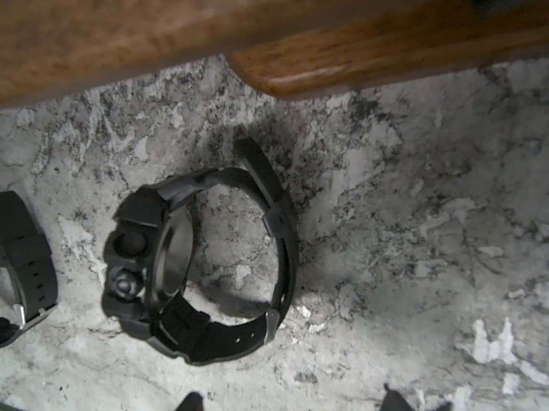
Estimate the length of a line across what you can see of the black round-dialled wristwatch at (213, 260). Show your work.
True size ≈ 7.2 cm
Edges: (105, 313), (296, 221)
Apparent size = √((296 - 105)² + (313 - 221)²) = 212 px
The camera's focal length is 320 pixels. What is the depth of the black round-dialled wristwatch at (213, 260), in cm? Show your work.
Distance = focal length · true size / apparent size = 320 · 7.2 / 212 = 10.9 cm
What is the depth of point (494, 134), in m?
0.11
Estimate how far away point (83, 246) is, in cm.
18.4
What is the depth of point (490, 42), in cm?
8.3
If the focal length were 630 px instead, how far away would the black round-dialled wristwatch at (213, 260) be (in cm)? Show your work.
Distance = focal length · true size / apparent size = 630 · 7.2 / 212 = 21.4 cm
